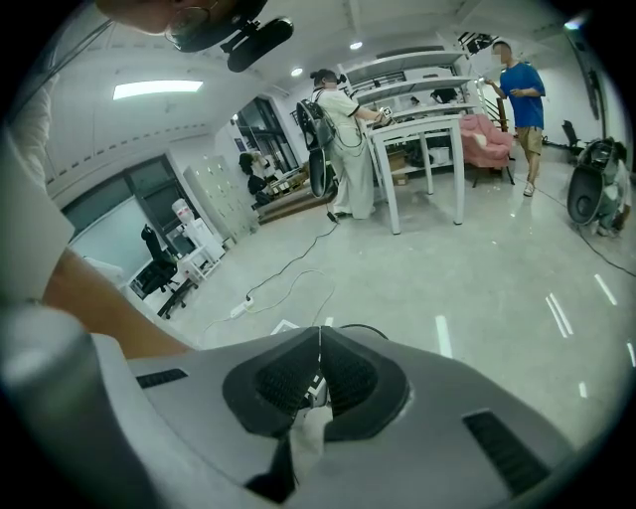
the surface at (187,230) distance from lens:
2.11 metres
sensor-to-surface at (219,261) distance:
2.23 metres
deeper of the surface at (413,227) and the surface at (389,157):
the surface at (389,157)
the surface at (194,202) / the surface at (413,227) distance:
3.82 metres
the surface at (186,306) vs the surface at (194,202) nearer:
the surface at (186,306)
